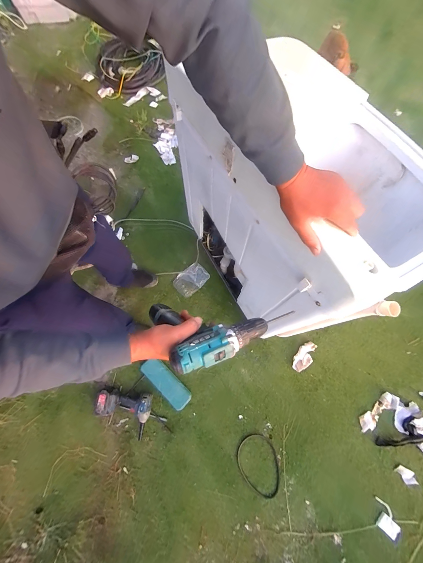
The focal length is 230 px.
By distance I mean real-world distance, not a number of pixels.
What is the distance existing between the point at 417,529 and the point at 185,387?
3.957 feet

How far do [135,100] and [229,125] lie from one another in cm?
217.2

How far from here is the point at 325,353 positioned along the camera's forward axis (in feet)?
4.132

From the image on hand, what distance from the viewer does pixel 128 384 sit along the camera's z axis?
121.1cm

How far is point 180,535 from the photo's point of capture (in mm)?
1037

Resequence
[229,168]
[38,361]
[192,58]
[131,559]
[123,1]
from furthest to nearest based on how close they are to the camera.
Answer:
1. [131,559]
2. [229,168]
3. [38,361]
4. [192,58]
5. [123,1]

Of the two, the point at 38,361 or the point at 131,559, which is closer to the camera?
the point at 38,361

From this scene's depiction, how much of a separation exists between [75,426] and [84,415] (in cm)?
5.1

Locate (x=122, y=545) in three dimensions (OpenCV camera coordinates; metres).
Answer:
(-0.393, 1.164, 1.031)

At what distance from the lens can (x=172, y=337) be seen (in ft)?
1.331

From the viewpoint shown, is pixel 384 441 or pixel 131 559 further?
pixel 384 441

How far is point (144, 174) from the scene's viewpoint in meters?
1.660

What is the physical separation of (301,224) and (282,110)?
0.533 feet

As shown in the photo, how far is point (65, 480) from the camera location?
1078 mm

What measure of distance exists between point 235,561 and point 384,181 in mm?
1616

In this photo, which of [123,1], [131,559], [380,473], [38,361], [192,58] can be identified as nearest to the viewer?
[123,1]

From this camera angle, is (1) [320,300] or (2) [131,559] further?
(2) [131,559]

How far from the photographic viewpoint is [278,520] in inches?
42.08

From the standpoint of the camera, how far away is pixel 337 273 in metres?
0.399

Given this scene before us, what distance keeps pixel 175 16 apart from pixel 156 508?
1533mm

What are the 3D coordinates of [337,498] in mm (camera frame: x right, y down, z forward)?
(582, 1003, 1091)

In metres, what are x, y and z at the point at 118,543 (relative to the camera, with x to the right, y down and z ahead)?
(-0.409, 1.160, 1.035)

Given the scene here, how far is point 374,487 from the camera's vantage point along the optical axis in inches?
44.06
